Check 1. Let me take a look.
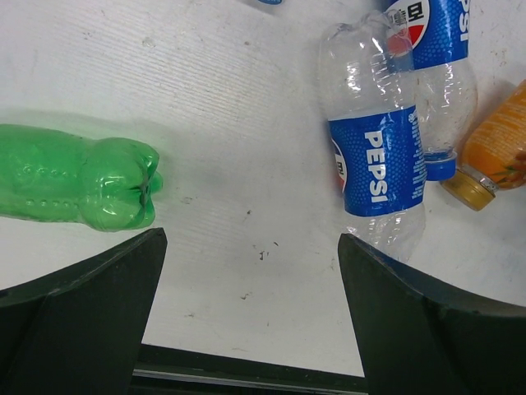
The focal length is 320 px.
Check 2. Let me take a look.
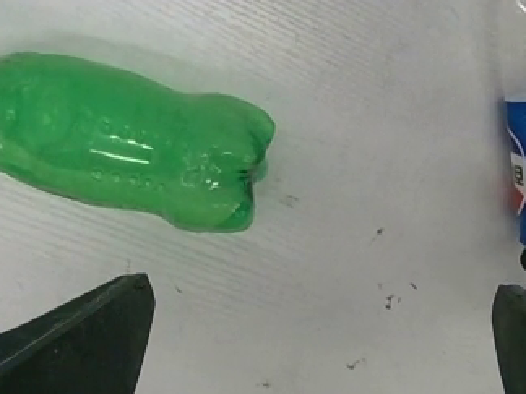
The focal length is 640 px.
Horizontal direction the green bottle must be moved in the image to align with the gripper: right.
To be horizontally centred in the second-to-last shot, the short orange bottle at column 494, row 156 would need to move left.
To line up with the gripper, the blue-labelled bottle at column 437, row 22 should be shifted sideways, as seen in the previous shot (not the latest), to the left.
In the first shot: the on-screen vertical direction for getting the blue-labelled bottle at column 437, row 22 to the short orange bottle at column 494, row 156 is down
